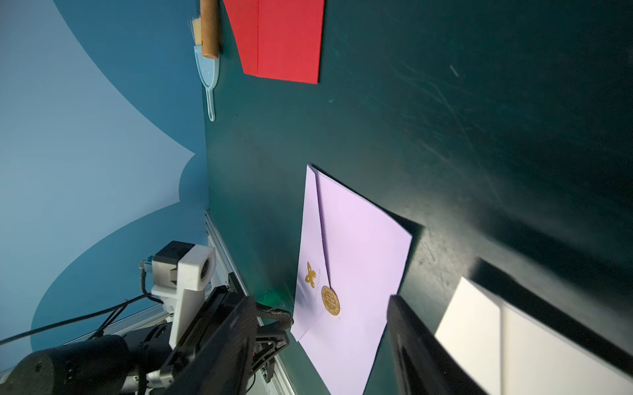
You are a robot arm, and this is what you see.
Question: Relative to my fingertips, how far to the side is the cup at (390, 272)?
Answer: I don't see the cup anywhere in the frame.

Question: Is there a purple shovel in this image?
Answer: no

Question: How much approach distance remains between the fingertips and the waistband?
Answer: This photo doesn't show any waistband.

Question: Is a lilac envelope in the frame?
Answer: yes

